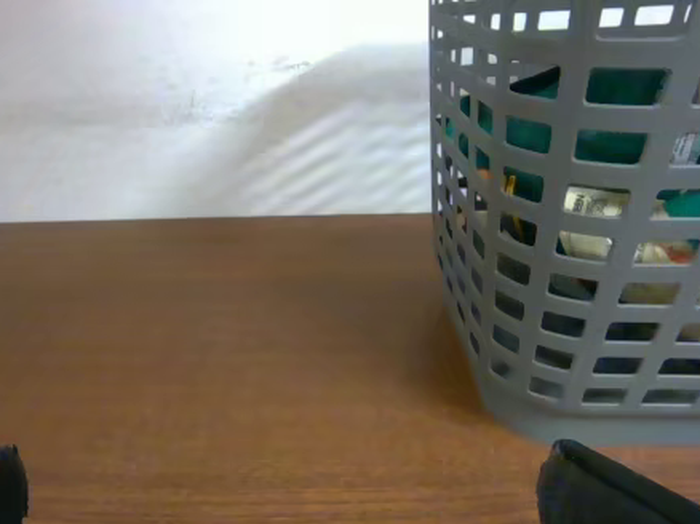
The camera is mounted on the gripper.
- the basket located at [646, 361] distance (gripper tips) (mm): 242
